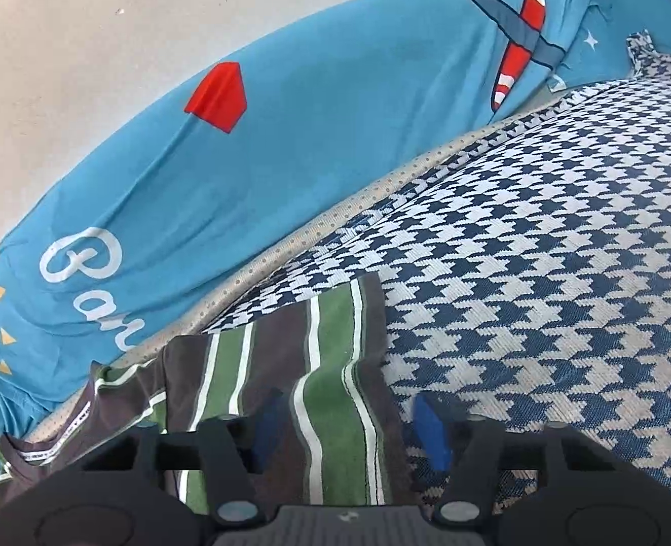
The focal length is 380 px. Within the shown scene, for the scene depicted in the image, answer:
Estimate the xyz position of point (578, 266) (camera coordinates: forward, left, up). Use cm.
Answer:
(17.0, -12.7, 0.7)

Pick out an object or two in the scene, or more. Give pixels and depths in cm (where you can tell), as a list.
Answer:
- blue printed quilt (223, 172): 28.5 cm
- blue-and-white houndstooth sheet (573, 274): 16.8 cm
- plain pale wall (66, 35)

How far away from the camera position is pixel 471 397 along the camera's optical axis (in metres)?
0.151

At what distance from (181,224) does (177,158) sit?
2.12 inches

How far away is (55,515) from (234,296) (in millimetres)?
249

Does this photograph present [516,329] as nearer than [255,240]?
Yes

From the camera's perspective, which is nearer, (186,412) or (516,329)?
(516,329)

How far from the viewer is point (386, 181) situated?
303 millimetres

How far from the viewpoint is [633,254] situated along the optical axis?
156mm

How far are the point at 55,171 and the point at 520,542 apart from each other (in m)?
0.458

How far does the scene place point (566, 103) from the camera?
1.015 ft

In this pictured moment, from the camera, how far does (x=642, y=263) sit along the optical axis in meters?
0.150

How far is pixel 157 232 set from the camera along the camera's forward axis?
283 millimetres

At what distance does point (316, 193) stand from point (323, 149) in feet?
0.120

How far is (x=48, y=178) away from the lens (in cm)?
31.5

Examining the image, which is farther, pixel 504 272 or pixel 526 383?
pixel 504 272

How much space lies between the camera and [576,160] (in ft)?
0.754

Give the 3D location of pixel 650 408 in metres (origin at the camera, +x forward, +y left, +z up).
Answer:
(0.105, -0.128, -0.051)
